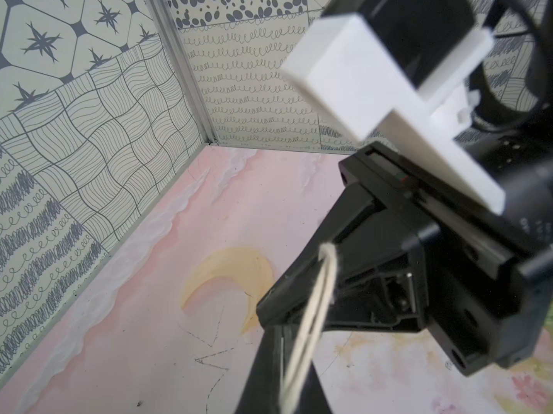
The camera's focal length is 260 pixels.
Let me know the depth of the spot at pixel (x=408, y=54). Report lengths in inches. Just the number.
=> 2.7
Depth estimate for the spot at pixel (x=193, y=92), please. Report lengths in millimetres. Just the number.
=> 696
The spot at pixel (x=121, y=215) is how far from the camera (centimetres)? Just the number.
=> 57.0
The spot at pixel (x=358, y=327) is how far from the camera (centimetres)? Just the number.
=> 13.7
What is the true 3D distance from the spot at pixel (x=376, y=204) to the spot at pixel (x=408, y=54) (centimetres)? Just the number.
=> 6.7
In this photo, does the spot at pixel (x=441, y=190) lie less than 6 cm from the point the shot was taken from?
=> No
